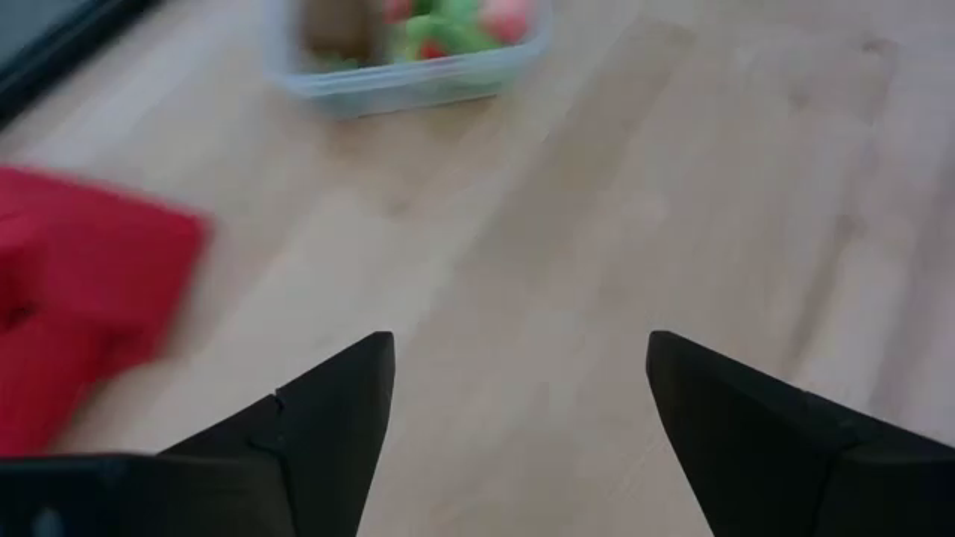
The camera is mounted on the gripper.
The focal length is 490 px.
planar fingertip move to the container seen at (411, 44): 5.4 cm left, 8.7 cm up
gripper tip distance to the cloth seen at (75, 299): 24.2 cm
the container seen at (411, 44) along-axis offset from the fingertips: 23.1 cm
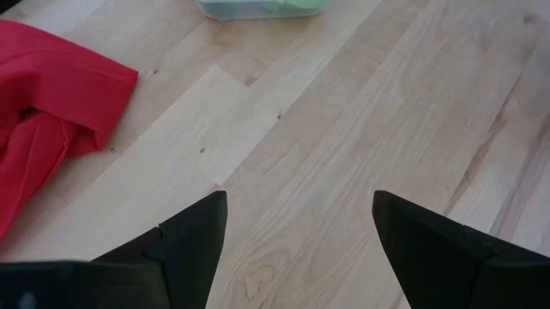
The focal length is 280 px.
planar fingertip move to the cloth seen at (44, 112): 20.5 cm left, 1.2 cm up
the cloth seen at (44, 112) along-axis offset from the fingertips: 13.2 cm
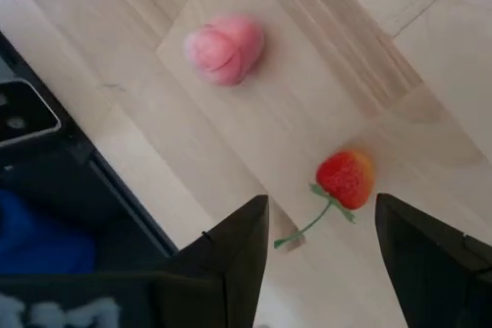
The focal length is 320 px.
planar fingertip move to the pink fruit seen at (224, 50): 3.8 cm left, 4.9 cm up
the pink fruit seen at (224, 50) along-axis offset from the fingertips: 3.9 cm
